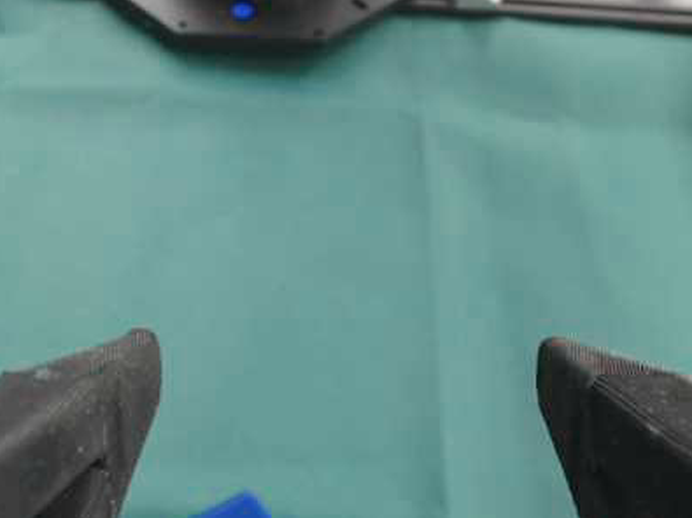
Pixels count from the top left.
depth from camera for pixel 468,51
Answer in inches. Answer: 26.5
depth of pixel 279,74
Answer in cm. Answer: 64.4
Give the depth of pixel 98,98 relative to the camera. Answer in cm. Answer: 61.8
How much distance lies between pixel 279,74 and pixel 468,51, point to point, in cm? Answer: 11.6
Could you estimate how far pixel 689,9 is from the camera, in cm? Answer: 71.2
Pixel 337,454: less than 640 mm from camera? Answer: yes
